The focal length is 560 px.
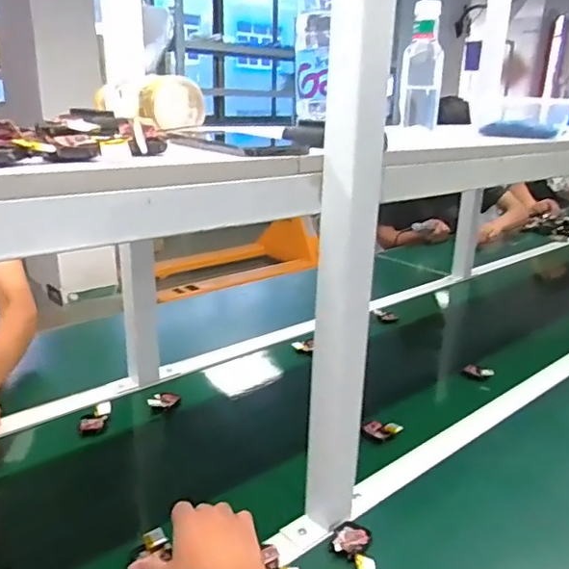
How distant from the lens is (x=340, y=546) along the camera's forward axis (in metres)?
0.588

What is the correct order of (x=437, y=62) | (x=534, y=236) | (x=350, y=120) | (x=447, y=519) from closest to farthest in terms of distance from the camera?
(x=350, y=120)
(x=447, y=519)
(x=437, y=62)
(x=534, y=236)

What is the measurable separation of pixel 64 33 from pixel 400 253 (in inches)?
64.86

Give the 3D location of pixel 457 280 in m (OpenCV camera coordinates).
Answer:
(0.436, -0.009, 1.415)

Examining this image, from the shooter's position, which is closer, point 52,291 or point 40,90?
point 40,90

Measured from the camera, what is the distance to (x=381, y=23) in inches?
19.12

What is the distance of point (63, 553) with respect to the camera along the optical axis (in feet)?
4.000

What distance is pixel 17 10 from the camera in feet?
7.858

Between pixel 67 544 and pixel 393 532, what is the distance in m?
0.871

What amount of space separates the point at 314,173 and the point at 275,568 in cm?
39.4

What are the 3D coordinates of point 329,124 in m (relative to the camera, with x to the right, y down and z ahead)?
(0.041, -0.145, 0.515)

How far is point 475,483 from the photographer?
770mm

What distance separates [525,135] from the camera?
864 mm

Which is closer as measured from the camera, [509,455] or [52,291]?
[509,455]

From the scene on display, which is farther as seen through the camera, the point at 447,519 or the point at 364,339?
the point at 447,519

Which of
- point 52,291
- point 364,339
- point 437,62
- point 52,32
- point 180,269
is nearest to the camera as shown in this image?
point 364,339

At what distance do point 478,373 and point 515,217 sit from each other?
103.8 cm

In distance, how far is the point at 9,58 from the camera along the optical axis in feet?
8.151

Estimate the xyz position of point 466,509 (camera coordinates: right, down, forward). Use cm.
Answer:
(23.6, 29.3, 72.2)

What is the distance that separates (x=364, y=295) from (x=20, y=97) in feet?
7.997

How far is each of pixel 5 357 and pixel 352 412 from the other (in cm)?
55.6

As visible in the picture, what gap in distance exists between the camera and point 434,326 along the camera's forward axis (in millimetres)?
1731

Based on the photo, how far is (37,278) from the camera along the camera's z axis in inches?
107.24
